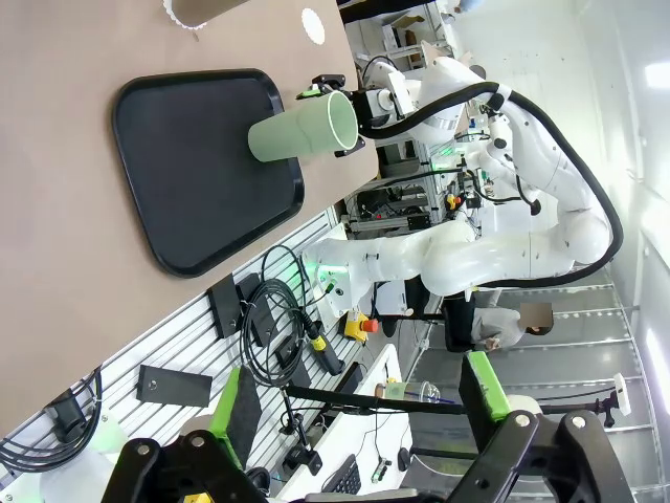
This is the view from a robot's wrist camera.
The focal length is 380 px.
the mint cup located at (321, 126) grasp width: 7.2 centimetres
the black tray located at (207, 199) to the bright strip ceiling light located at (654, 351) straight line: 431.4 centimetres
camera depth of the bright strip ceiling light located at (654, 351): 279.2 centimetres
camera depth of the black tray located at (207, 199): 50.6 centimetres
